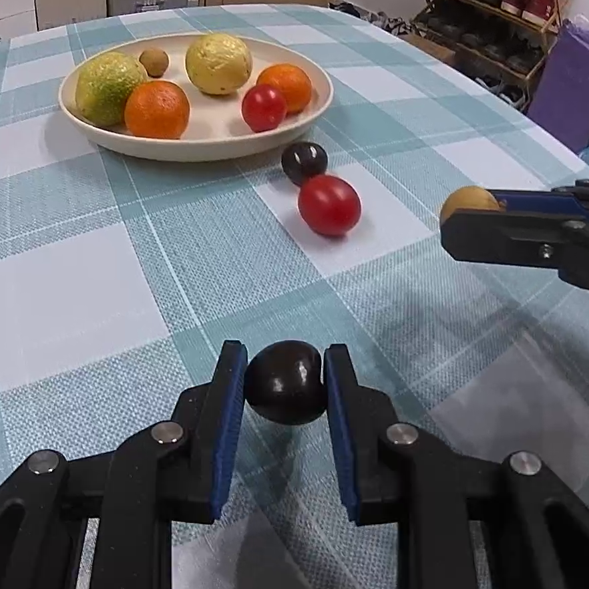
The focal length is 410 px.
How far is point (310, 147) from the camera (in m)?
0.225
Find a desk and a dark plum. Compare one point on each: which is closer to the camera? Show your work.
Desk: at (29, 271), depth: about 16.6 cm
Dark plum: at (284, 382), depth: about 10.8 cm
Depths: 10.8 < 16.6
Closer to the camera: dark plum
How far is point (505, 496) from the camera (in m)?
0.060
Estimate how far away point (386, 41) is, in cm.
48.4
